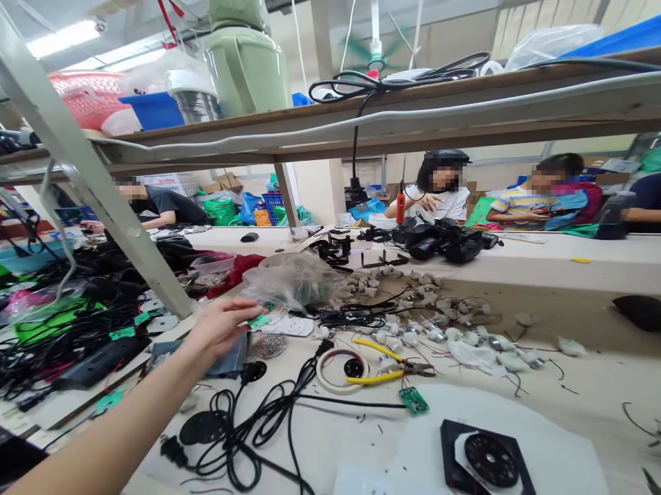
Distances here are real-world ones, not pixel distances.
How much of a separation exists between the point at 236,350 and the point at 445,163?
131.0cm

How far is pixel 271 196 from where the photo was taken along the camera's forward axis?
2.680m

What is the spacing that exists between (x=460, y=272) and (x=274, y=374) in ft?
2.066

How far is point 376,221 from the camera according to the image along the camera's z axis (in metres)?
1.697

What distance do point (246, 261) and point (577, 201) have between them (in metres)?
2.422

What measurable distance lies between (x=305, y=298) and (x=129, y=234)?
409 millimetres

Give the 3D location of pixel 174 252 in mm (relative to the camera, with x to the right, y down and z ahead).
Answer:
(-689, 27, 982)

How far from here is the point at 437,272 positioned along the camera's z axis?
2.279ft

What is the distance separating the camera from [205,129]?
11.75 inches

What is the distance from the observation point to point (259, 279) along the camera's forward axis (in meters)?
0.523

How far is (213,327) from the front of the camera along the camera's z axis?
310mm

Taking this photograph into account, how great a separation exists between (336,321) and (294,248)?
1.930 feet

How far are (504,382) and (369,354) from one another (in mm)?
224

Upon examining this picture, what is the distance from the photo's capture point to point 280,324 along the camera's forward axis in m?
0.519

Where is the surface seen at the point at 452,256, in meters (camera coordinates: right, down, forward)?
(0.439, 0.043, 0.776)

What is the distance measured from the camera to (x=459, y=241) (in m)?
0.760

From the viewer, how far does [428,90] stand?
20.8cm

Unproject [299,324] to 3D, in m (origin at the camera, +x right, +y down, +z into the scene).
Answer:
(-0.071, 0.236, 0.511)
